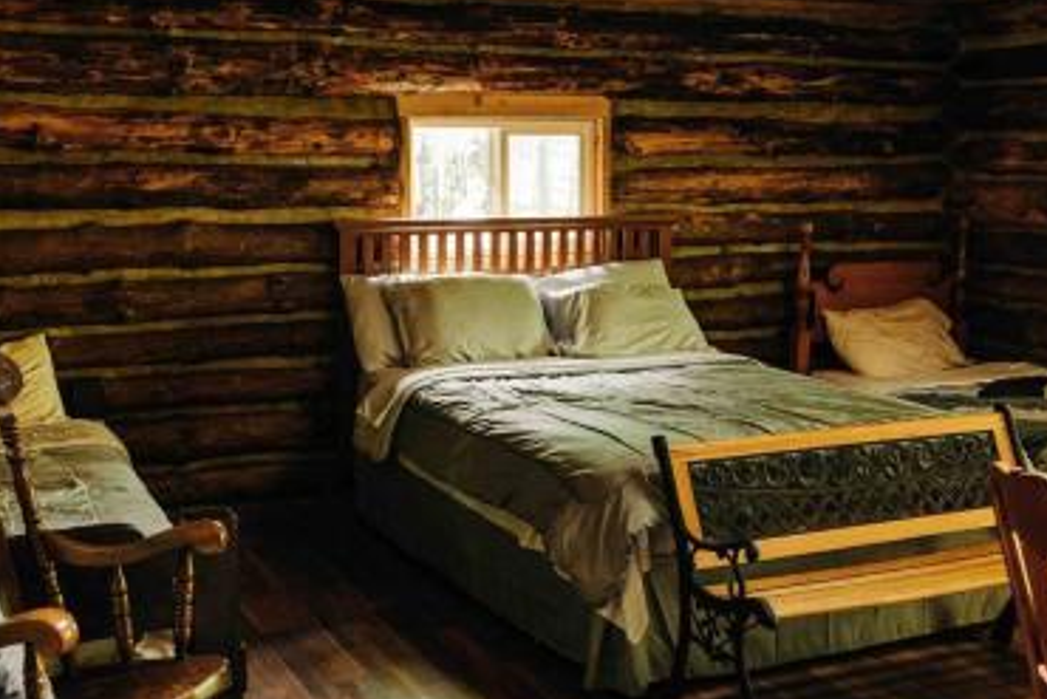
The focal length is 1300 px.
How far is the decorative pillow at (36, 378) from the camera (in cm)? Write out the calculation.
Endpoints: (22, 337), (42, 423)
Actual size ≈ 34.6 cm
Apparent size = √((42 - 22)² + (423 - 337)²) = 88 px
Distance = focal length · actual size / apparent size = 1300 · 34.6 / 88 = 511.1 cm
